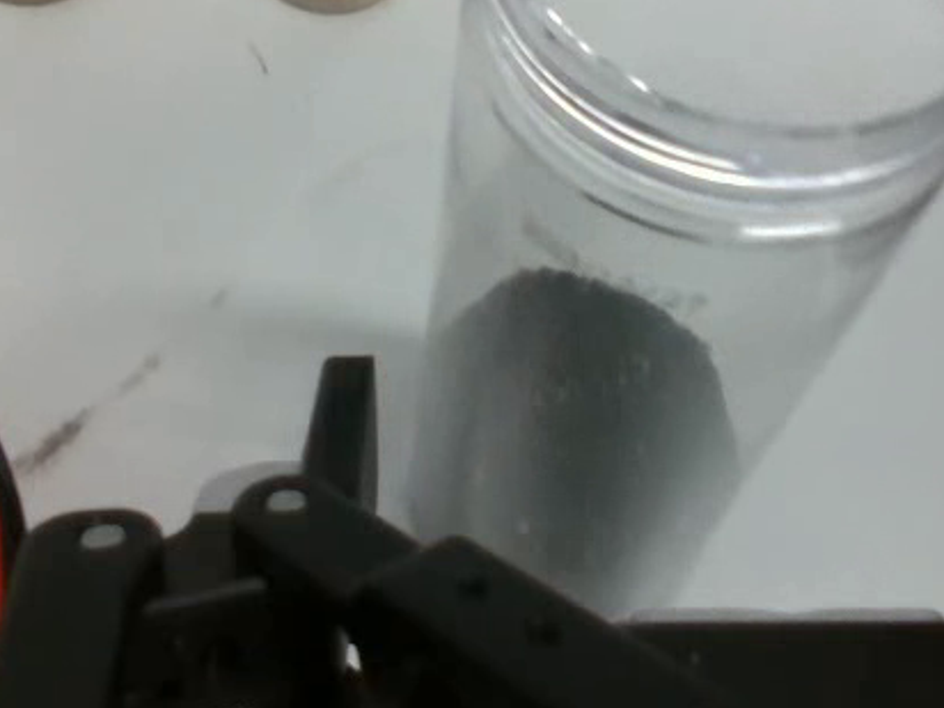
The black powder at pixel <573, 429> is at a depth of 8 inches.
